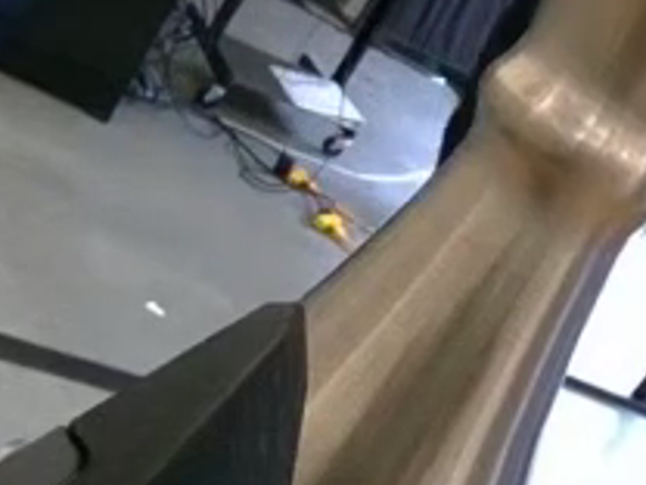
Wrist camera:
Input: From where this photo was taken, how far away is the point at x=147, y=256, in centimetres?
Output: 228.1 centimetres
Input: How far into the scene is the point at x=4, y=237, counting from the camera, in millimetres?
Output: 2052 millimetres
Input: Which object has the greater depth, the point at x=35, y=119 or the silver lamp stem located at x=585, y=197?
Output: the point at x=35, y=119
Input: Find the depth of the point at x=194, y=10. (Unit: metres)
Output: 3.195 metres
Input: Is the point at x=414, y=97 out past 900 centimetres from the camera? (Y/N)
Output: N
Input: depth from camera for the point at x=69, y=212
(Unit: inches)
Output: 88.8 inches
